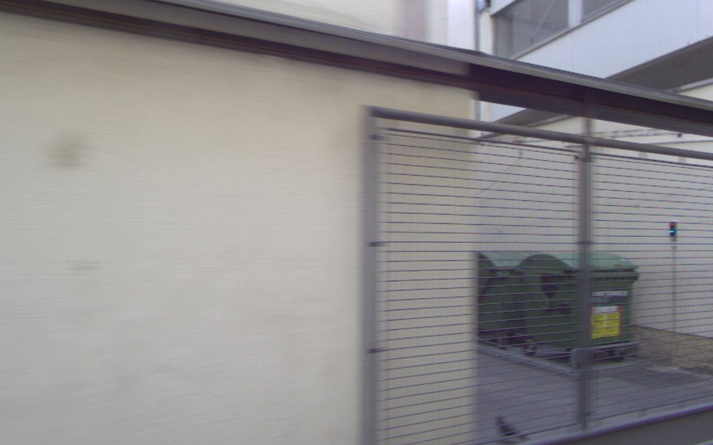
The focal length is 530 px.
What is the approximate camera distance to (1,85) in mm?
1793

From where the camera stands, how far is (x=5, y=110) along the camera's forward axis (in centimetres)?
181

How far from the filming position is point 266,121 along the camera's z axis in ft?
7.56

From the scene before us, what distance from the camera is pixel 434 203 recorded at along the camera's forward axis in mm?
2741

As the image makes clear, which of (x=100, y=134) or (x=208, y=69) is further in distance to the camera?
(x=208, y=69)

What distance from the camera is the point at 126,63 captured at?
2001 millimetres

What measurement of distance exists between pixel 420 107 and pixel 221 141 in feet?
3.41

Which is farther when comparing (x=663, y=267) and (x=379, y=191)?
(x=663, y=267)

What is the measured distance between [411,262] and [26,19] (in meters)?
1.89

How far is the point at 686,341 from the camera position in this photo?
23.5 feet

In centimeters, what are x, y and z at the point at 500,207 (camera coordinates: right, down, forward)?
(268, -27, 1006)

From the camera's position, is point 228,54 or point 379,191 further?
point 379,191

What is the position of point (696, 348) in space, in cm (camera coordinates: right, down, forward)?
(431, 155, 700)

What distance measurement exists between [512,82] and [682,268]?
5555 mm

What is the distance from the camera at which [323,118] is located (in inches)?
95.4

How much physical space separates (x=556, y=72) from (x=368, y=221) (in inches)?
61.6

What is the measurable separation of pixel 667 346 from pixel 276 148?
23.3ft

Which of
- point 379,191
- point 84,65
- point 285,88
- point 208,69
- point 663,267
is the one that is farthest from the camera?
point 663,267

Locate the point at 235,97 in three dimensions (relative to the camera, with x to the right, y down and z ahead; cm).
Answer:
(-52, -51, 223)

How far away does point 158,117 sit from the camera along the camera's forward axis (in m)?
2.07

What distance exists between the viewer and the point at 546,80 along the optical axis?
3078mm

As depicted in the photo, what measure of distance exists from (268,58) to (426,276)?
4.19 ft

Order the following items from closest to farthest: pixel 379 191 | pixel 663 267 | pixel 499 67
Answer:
pixel 379 191
pixel 499 67
pixel 663 267
